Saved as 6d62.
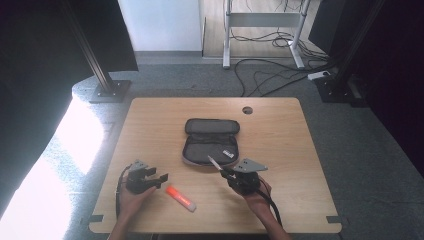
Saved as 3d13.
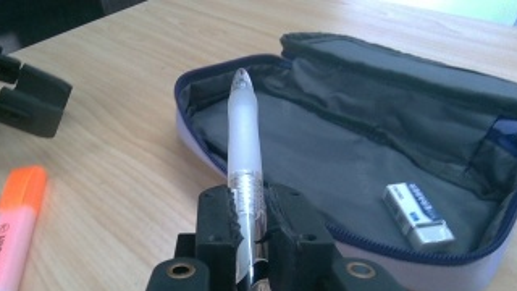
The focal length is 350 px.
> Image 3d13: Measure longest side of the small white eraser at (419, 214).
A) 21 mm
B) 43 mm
B)
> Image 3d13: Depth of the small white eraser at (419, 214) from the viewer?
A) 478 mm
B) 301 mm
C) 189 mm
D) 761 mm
C)
